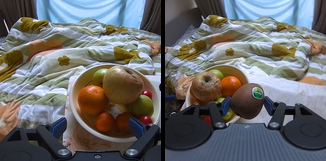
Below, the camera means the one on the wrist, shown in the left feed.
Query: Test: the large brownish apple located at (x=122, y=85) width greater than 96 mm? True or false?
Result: False.
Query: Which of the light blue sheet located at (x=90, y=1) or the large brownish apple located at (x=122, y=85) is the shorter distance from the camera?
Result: The large brownish apple.
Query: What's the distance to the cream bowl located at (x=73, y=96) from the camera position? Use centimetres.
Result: ~21.8 cm.
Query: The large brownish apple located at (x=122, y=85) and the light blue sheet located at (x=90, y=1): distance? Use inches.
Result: ~51.7 in.
